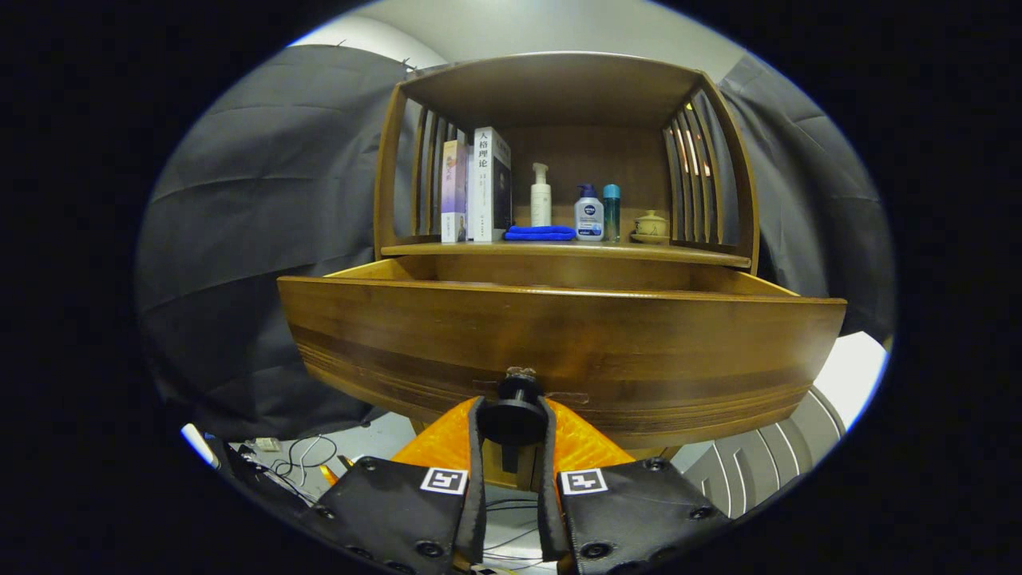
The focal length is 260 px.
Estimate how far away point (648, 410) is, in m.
0.164
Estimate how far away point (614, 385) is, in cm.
16.3
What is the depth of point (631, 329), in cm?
14.9
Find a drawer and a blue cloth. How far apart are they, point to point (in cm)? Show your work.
Drawer: at (675, 348), depth ~ 14.6 cm
Blue cloth: at (544, 232), depth ~ 49.0 cm
Difference in the image plane ~ 19.0 cm
Depth difference = 49.0 - 14.6 = 34.4 cm
Total distance = sqrt(difference in the image plane**2 + depth difference**2) = sqrt(19.0**2 + 34.4**2) = 39.3 cm
